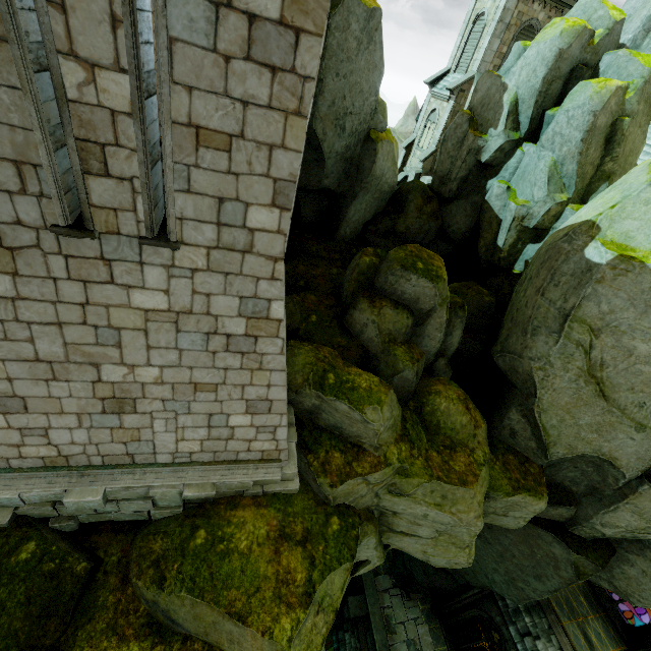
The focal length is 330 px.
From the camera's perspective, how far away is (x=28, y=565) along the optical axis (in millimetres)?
5543

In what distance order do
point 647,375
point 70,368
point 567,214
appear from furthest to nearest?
point 567,214 > point 647,375 > point 70,368

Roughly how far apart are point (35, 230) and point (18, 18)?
2092mm

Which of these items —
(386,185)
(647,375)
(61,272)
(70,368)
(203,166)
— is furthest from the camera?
(386,185)

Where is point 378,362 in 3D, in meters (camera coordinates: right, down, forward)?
(1.61, 1.12, 9.81)

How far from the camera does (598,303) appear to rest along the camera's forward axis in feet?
26.0

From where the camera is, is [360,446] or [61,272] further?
[360,446]

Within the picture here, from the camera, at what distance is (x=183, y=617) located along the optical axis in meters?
5.84

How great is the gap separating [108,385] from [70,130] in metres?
3.68

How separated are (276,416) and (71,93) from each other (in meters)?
5.44

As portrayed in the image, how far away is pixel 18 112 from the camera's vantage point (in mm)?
3264

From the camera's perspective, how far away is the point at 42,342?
474cm

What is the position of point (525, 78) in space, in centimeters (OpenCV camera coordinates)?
(781, -963, 1271)

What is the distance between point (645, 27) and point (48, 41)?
2023 centimetres

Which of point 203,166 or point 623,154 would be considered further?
point 623,154

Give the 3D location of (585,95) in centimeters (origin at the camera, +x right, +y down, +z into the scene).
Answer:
(914, -811, 1145)

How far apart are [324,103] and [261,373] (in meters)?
10.2

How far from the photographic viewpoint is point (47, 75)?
10.9ft

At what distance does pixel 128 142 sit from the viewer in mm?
3578

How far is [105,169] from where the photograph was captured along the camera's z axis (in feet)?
12.2

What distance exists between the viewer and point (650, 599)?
386 inches

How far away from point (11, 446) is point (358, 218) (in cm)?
1436

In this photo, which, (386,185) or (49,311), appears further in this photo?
(386,185)
